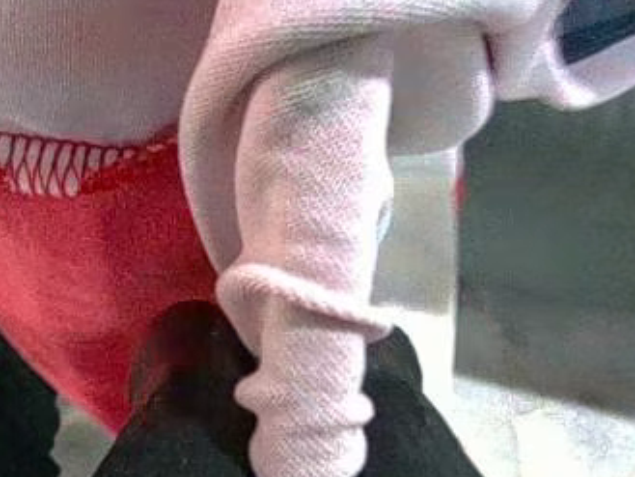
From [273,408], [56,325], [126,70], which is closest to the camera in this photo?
[273,408]

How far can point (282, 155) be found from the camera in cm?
6.4

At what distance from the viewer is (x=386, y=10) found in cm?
6.4

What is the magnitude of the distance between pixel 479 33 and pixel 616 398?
2.801ft

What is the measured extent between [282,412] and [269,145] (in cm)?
2.2

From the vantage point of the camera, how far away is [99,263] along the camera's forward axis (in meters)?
0.107

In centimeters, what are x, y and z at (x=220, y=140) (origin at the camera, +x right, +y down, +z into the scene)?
(-0.9, -0.9, 7.0)

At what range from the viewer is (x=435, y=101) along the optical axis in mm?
73

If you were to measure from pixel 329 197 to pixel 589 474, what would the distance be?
824 mm

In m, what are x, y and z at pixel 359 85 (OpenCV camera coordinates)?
(0.003, -0.012, 0.065)

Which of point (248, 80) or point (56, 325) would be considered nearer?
point (248, 80)

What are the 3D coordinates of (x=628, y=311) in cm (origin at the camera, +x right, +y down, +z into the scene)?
(32.0, 7.9, 85.7)

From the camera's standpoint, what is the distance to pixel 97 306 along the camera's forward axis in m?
0.114

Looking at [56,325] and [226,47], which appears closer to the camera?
[226,47]

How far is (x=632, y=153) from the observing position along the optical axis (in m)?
0.586

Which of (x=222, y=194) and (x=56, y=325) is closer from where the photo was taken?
(x=222, y=194)

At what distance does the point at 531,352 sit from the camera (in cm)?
89.0

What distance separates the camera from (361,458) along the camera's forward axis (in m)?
0.063

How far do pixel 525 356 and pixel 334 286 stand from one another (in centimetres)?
86.4

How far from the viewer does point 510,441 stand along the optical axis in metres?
0.832

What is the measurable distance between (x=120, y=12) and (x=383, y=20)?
31 millimetres

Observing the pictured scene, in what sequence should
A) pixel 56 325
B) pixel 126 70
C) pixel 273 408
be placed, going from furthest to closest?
pixel 56 325 → pixel 126 70 → pixel 273 408
